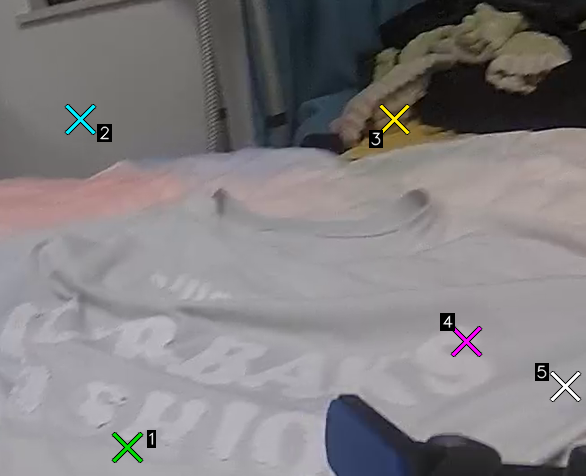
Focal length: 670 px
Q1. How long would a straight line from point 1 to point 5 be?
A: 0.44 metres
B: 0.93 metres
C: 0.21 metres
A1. C

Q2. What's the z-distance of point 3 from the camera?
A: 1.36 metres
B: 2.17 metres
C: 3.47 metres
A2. A

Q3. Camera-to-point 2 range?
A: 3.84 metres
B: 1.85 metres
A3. B

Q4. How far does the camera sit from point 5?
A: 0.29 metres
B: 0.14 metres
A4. A

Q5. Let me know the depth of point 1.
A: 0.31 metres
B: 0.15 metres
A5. A

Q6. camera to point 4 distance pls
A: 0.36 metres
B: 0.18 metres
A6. A

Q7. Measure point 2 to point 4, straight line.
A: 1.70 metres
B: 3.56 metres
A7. A

